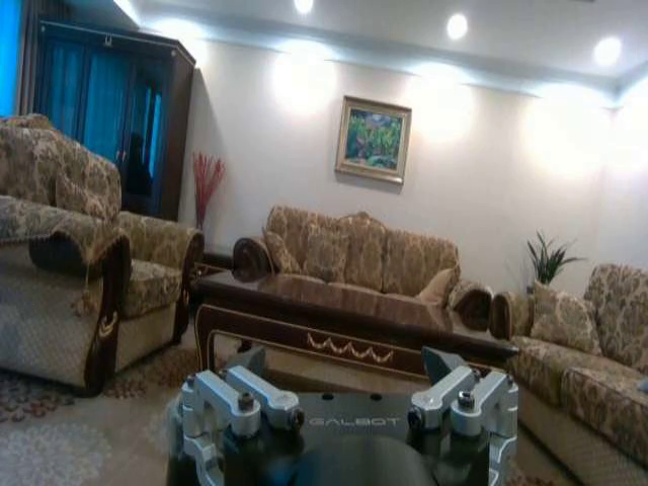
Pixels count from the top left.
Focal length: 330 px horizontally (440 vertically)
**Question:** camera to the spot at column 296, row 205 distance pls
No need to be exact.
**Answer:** The depth is 373 centimetres.

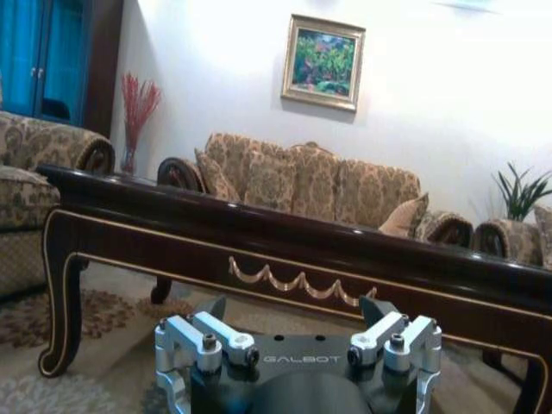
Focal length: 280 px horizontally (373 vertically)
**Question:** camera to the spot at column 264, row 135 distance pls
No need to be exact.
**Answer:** The depth is 287 centimetres.

